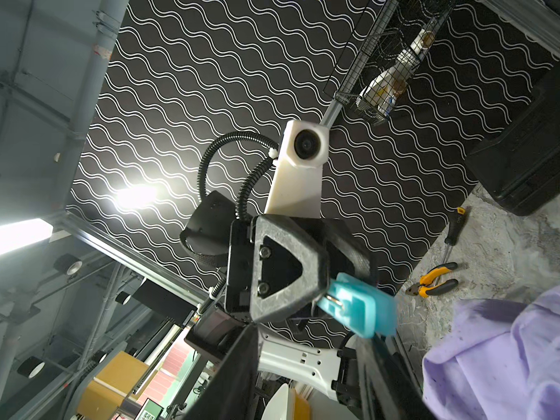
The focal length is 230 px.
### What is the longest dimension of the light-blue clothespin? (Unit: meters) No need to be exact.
0.03 m

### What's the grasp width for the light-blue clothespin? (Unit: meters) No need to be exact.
0.02 m

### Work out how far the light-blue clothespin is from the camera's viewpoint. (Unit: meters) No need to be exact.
0.09 m

